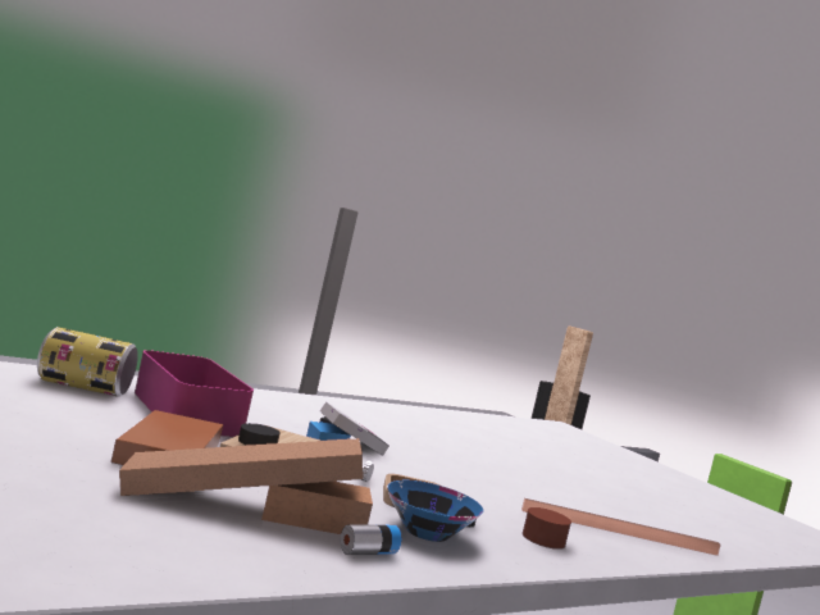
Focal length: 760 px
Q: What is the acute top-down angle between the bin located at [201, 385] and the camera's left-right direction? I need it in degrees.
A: 56
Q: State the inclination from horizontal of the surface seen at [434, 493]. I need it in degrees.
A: 55
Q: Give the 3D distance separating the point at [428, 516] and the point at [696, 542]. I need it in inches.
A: 16.0
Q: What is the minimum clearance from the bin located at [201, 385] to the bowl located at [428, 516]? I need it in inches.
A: 10.3
